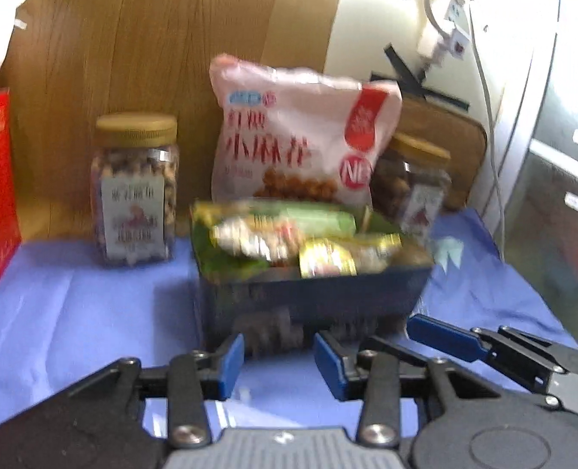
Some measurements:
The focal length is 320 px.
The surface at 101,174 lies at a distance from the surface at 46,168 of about 12.8 cm.
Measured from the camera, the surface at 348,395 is 9.0 cm away.
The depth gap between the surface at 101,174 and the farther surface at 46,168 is 4.0 cm.
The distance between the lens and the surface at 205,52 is 32.5 cm.
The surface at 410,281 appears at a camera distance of 26.1 cm.
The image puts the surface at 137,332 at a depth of 23.6 cm.
